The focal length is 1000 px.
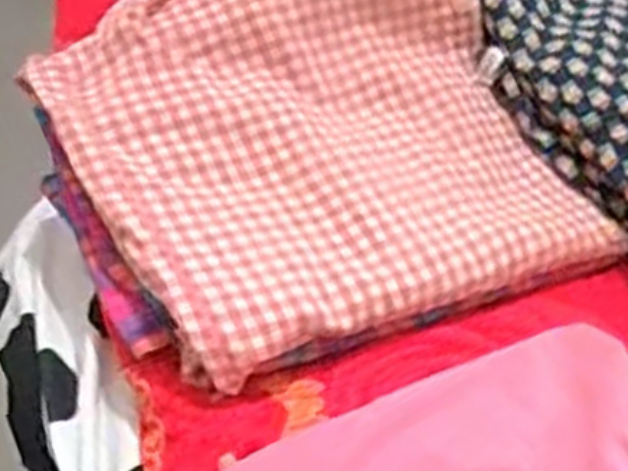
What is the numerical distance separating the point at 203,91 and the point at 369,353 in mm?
171

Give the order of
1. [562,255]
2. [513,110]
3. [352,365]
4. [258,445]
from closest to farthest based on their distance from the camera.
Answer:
[258,445] < [352,365] < [562,255] < [513,110]

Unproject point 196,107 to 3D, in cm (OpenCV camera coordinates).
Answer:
(-6.4, -7.0, 54.3)

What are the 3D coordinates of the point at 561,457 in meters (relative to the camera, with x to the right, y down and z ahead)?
(0.113, 0.102, 0.455)

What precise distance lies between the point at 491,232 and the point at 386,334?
0.275ft

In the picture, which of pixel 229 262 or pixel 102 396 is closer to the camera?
pixel 229 262

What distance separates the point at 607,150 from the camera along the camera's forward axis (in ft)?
1.884

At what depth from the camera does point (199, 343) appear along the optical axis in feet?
1.495

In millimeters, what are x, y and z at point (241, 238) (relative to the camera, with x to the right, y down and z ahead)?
(-36, 1, 501)

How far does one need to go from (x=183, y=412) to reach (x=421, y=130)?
227 millimetres

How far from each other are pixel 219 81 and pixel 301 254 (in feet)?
0.391

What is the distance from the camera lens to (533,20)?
0.618m

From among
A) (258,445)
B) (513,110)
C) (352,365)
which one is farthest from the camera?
(513,110)

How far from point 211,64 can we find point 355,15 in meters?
0.098

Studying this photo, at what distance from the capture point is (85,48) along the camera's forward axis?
0.562m

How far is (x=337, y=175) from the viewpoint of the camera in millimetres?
550

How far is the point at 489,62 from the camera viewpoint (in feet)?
2.048

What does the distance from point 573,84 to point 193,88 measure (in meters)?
0.224

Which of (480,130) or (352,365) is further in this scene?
(480,130)

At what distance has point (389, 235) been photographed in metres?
0.524

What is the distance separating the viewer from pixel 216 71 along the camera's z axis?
22.07 inches

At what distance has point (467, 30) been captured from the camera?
2.070 ft

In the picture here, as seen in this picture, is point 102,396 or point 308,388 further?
point 102,396
